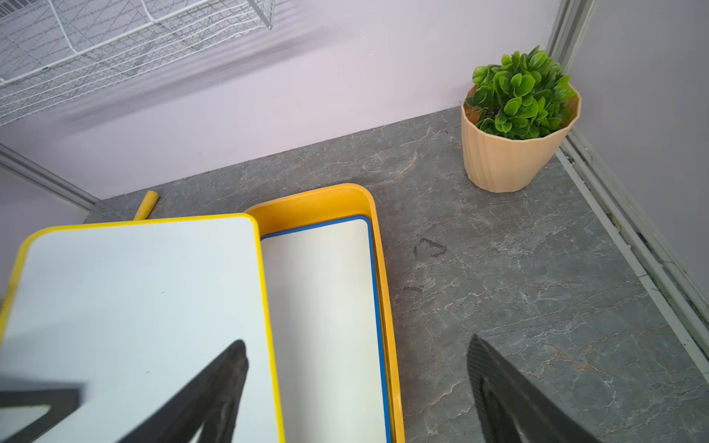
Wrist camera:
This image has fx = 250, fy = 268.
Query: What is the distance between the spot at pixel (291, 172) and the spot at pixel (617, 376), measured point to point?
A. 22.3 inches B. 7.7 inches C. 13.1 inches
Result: A
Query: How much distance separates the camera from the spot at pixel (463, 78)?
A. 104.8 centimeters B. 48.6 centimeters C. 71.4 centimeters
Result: B
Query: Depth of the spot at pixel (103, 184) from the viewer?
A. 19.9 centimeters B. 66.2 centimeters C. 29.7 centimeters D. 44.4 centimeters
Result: B
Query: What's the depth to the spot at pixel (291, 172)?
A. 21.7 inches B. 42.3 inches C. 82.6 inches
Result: A
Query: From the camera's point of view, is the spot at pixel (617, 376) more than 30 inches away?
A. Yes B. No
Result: B
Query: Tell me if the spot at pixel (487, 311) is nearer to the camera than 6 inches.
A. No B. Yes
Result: A
